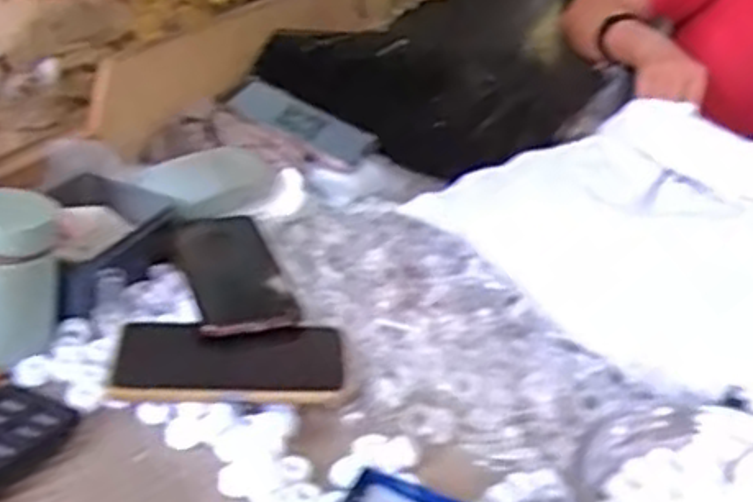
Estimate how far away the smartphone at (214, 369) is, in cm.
69.8
